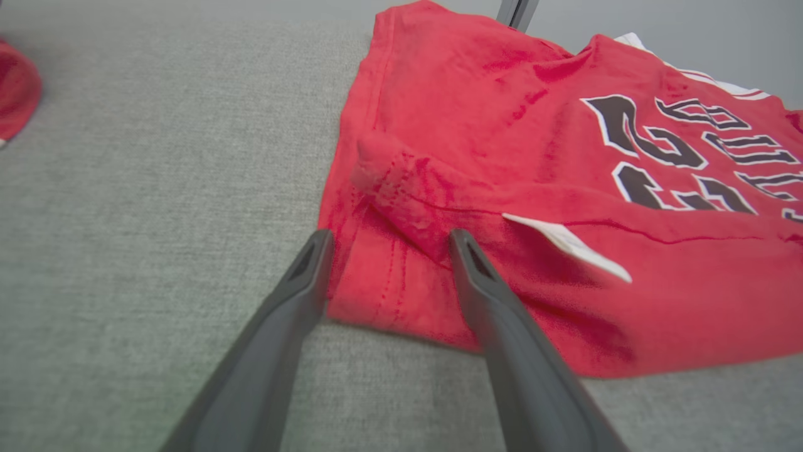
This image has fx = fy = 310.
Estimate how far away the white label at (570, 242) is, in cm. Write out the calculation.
True size ≈ 3.9 cm
Edges: (527, 218), (631, 277)
Size in pixels = √((631 - 527)² + (277 - 218)²) = 120 px
Depth = focal length · true size / size in pixels = 310 · 3.9 / 120 = 10.1 cm
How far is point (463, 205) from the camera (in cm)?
10.9
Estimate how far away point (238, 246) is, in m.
0.103
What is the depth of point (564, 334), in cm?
9.7
